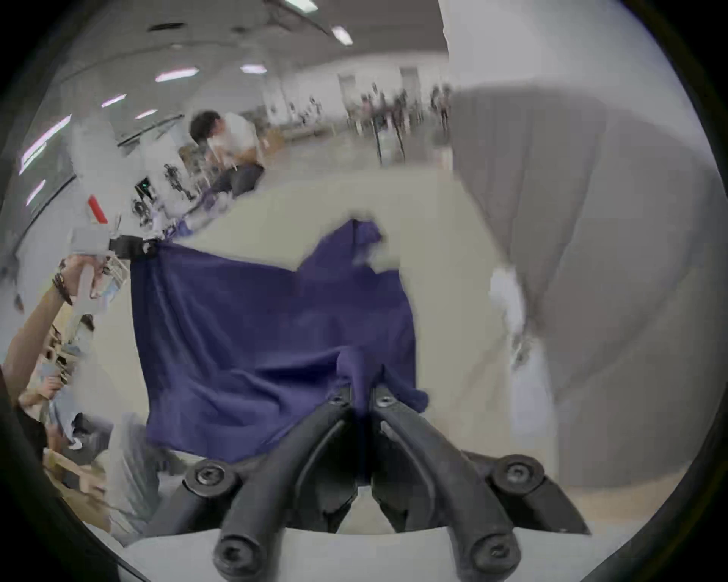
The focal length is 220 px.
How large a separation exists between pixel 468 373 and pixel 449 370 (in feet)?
0.105

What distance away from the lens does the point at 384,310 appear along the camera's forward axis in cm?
38.2

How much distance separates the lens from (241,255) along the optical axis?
627 mm

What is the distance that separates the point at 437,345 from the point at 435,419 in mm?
121

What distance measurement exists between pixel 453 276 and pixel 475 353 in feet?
0.577

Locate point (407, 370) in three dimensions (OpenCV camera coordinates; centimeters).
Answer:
(6.7, 12.2, 31.7)

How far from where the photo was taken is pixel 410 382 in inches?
12.02

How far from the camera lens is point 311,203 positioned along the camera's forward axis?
784mm

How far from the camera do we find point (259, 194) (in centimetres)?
107.0

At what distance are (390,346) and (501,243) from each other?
14.82 inches

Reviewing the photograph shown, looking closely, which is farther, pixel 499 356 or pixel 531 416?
pixel 499 356

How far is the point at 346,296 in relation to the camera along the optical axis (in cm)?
41.6

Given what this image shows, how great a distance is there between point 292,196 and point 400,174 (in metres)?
0.491

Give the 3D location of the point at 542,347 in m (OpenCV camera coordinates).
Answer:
(0.307, 0.095, 0.280)

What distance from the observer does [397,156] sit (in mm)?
2616

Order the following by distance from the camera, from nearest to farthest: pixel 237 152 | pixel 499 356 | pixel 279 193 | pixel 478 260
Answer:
pixel 499 356
pixel 478 260
pixel 279 193
pixel 237 152

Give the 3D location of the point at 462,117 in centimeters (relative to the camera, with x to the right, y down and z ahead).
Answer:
(33.3, -59.0, 52.3)

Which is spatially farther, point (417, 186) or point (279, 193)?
point (279, 193)

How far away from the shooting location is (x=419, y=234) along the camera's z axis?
1.761 ft

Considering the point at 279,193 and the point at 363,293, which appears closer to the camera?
the point at 363,293

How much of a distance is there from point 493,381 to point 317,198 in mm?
837

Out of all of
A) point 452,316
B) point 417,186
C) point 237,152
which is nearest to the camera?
point 452,316

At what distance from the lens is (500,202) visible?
418 millimetres
